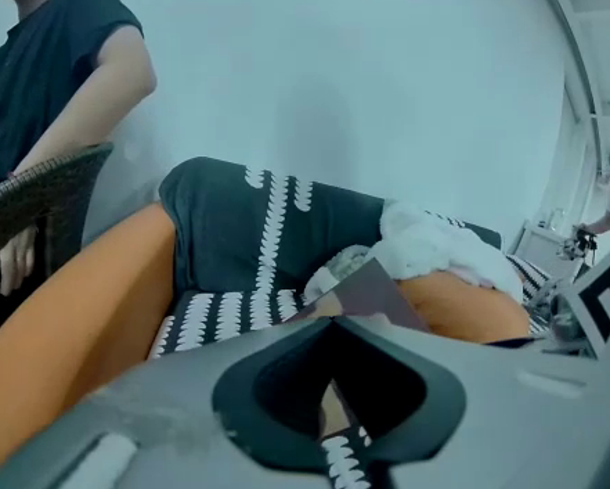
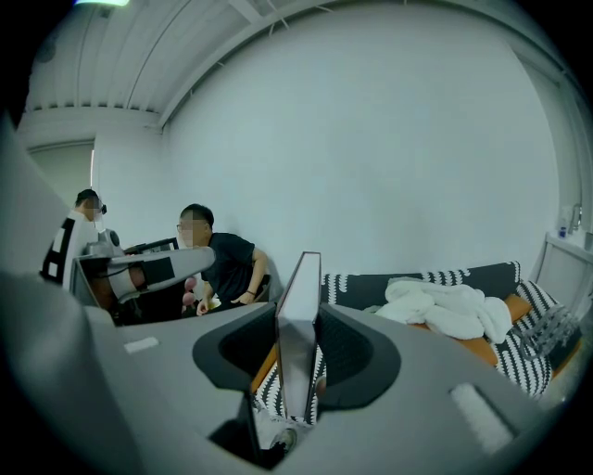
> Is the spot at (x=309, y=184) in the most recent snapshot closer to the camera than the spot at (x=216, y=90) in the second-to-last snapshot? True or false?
False.
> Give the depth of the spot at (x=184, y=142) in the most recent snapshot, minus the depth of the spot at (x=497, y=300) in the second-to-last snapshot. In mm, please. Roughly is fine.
696
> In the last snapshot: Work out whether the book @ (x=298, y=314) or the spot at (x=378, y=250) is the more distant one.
spot at (x=378, y=250)
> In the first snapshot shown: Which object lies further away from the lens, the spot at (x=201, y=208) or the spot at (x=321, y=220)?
spot at (x=321, y=220)
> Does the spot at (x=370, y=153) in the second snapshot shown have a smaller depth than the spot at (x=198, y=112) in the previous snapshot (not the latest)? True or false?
False.
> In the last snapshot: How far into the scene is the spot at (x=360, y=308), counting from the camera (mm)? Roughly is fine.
677
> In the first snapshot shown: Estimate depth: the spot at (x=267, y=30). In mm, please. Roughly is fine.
351
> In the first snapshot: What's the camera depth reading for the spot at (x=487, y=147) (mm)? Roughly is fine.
660
